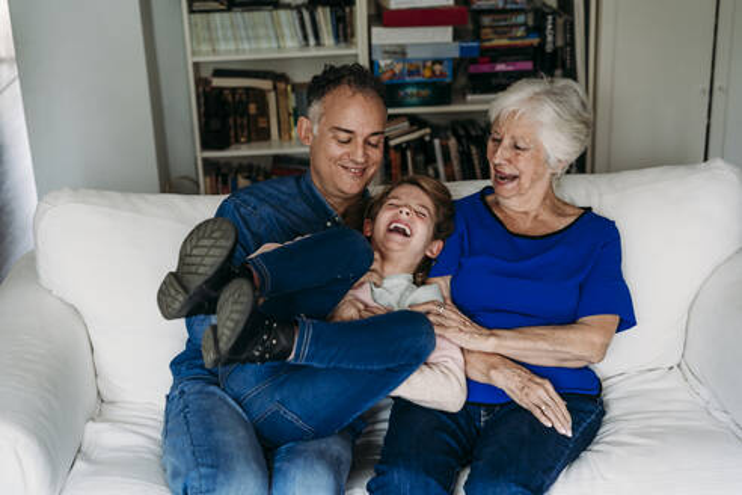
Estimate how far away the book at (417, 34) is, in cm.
322.3
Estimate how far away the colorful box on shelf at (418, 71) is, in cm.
331.1
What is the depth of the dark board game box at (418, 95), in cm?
335.7
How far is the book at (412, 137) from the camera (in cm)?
344.5
